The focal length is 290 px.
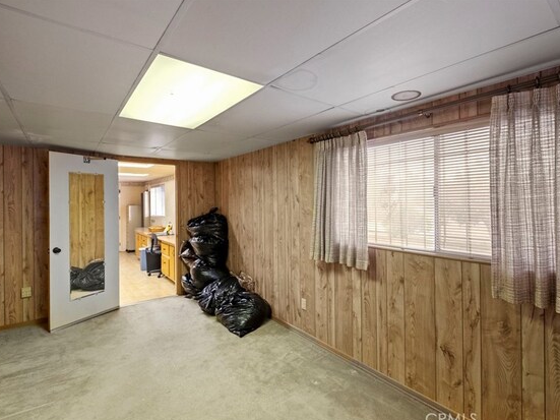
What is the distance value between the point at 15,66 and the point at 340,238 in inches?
93.7

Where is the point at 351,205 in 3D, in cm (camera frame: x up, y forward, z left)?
(4, 249, -62)

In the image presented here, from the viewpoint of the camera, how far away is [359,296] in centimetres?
256

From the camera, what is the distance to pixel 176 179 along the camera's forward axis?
4730 mm

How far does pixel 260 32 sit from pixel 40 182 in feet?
12.7

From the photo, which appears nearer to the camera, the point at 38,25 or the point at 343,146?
the point at 38,25

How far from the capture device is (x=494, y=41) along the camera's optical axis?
1253mm

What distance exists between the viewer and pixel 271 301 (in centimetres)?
371

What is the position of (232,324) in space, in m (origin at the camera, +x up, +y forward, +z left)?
(-1.31, 3.34, 0.54)

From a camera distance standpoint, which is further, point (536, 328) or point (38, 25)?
point (536, 328)

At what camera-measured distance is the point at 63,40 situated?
1.29 meters

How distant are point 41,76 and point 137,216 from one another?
847cm

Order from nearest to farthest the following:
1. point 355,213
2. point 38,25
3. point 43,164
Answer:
1. point 38,25
2. point 355,213
3. point 43,164

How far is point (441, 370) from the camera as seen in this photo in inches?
78.7

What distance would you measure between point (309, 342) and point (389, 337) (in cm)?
101

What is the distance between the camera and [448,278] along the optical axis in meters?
1.95

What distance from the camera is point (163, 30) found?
3.95 feet

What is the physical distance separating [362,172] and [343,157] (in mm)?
258

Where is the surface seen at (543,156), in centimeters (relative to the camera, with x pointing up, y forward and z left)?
(29, 149, -141)

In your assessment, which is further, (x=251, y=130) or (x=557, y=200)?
(x=251, y=130)

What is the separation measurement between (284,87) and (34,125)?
2.33 metres

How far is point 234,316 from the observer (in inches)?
134

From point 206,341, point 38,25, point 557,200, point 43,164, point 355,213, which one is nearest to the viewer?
point 38,25
